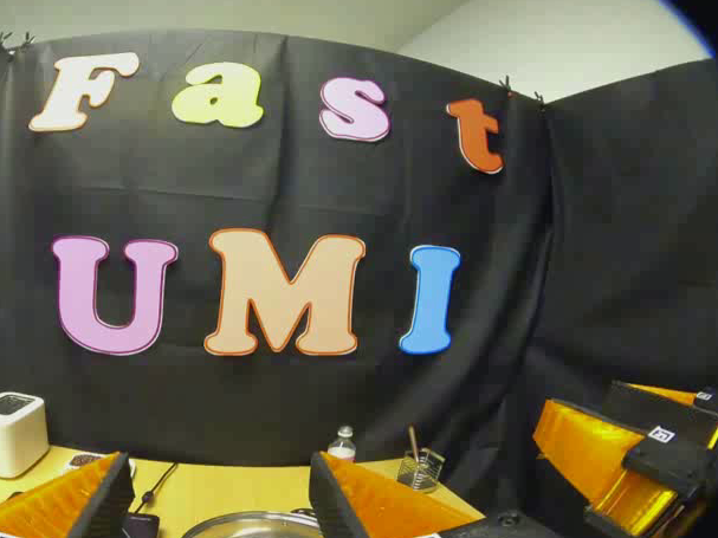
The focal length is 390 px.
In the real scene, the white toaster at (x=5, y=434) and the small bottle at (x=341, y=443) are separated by 678 mm, point to point.
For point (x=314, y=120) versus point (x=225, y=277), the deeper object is point (x=314, y=120).
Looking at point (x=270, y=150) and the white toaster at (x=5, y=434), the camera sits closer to the white toaster at (x=5, y=434).
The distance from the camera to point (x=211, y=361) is 765 mm.
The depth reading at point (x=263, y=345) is 803 mm.
